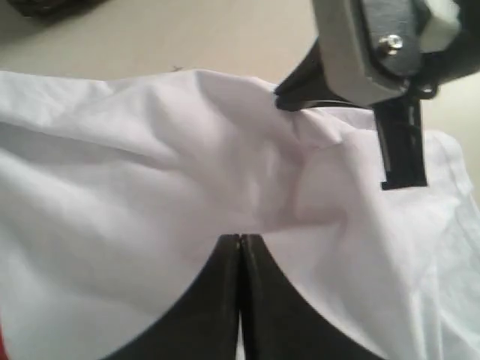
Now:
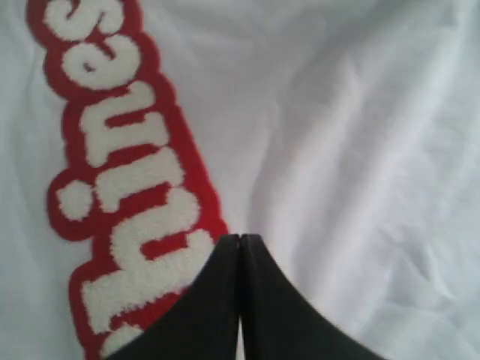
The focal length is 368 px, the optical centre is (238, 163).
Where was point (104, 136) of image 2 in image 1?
out of view
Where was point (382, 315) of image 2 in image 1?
hidden
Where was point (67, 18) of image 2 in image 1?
out of view
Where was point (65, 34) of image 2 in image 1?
out of view
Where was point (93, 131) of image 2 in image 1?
out of view
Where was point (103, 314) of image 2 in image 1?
out of view
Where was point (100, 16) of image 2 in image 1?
out of view
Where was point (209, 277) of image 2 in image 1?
on the gripper
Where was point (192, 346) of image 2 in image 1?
on the gripper
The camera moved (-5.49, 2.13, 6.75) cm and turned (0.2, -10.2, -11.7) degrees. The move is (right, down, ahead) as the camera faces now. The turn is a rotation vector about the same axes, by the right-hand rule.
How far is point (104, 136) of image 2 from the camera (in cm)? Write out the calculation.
Same point in image 1: out of view, so can't triangulate
Depth: about 20.7 cm
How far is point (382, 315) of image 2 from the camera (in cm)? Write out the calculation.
Same point in image 1: hidden, so can't triangulate
Depth: about 19.4 cm
